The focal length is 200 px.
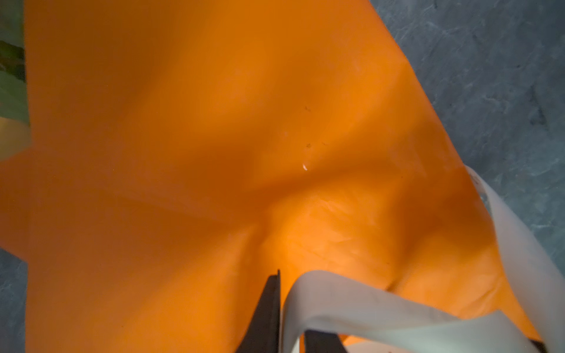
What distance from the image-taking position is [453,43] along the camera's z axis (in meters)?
0.144

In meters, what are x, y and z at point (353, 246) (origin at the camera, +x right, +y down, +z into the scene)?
(0.046, 0.046, 0.134)

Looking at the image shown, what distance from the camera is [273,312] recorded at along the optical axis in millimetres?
69

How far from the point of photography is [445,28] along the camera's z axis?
0.142 metres

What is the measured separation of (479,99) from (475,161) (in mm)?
43

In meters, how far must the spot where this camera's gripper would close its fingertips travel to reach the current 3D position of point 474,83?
0.188

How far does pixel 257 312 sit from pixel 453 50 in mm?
199

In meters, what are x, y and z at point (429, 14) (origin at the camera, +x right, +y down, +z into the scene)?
(0.102, -0.105, 0.141)

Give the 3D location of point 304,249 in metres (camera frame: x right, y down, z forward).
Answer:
(0.012, 0.047, 0.132)

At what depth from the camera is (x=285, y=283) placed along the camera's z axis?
131 mm

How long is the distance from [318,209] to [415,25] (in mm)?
141

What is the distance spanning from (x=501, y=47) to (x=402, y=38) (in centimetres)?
7.3

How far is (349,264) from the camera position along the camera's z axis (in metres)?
0.136

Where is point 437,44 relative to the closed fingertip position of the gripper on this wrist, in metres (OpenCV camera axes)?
(0.111, -0.138, 0.049)

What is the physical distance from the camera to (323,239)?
0.132 meters

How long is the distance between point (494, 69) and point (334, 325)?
0.651ft

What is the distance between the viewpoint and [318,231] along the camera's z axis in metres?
0.131

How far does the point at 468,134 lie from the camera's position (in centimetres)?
15.3

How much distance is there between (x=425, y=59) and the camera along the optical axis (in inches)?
5.71
